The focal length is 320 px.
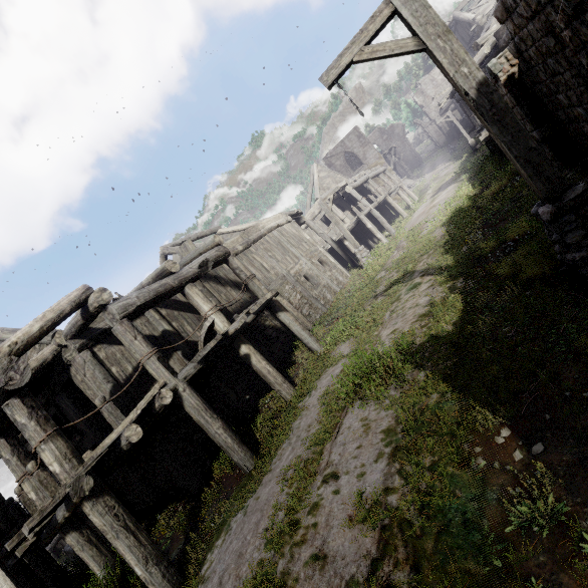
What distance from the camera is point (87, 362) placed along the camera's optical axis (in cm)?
829

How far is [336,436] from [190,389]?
11.4ft

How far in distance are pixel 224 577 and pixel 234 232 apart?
19334 millimetres

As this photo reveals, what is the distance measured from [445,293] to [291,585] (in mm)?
6039

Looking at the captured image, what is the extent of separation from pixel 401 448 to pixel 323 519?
134cm

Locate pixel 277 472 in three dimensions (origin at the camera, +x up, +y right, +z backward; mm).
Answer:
(-3225, -304, -5802)

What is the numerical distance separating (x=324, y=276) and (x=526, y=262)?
41.4 ft

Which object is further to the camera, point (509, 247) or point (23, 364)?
point (509, 247)

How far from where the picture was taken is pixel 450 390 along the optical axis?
14.7 ft

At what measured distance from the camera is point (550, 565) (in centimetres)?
241

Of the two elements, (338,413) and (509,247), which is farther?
(509,247)

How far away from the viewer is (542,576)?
2.39m

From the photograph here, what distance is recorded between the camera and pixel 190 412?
7023 mm

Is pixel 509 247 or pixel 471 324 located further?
pixel 509 247

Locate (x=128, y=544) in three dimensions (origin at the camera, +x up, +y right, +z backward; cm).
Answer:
(-411, -271, -521)

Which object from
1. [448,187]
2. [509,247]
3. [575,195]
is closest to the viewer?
[575,195]

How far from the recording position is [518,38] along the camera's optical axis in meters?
7.50

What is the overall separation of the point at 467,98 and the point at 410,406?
14.1ft

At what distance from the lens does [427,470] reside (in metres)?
3.64

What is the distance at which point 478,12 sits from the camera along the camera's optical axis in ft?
84.4

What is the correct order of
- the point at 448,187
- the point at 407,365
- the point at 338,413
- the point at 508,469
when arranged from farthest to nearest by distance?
the point at 448,187 → the point at 338,413 → the point at 407,365 → the point at 508,469

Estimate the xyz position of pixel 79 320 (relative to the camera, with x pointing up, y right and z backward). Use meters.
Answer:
(-0.66, -5.25, -7.75)

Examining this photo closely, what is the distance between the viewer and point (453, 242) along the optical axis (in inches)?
397
